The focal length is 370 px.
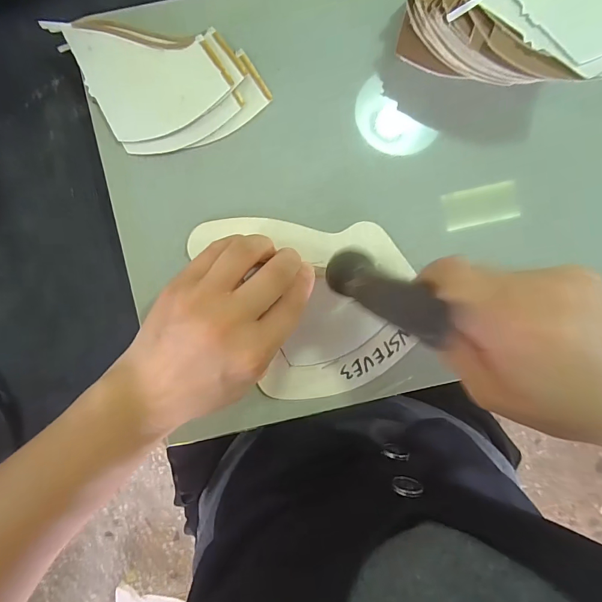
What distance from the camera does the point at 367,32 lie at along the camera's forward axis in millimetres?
248

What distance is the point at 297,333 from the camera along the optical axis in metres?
0.258

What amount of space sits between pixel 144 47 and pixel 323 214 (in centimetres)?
15.5

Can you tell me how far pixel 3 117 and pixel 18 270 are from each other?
106 millimetres

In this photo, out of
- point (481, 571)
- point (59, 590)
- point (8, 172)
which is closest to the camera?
point (481, 571)

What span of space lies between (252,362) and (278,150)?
5.63 inches

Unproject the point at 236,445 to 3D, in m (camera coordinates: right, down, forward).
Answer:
(-0.067, 0.140, 0.374)

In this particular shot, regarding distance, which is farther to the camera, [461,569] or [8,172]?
[8,172]

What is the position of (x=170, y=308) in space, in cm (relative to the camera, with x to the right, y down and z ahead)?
(-7.2, 0.4, 19.6)

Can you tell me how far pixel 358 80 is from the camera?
25.0 cm

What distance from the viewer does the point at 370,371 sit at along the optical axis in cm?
26.9

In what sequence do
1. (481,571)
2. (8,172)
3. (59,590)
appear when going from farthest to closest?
(59,590) → (8,172) → (481,571)

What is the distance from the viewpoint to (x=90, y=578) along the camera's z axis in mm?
995

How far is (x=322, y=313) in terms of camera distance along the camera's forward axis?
0.260 m

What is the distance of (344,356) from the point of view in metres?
0.265

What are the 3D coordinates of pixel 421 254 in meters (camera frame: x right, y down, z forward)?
(0.080, -0.034, 0.272)

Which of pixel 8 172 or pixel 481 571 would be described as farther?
pixel 8 172

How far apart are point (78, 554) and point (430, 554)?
118.3 centimetres

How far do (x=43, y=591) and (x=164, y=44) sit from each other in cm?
134.9

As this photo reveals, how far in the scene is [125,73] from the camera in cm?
21.2

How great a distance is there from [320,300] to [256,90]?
14.5 cm

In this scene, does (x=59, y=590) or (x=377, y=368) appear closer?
(x=377, y=368)

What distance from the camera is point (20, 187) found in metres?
0.230
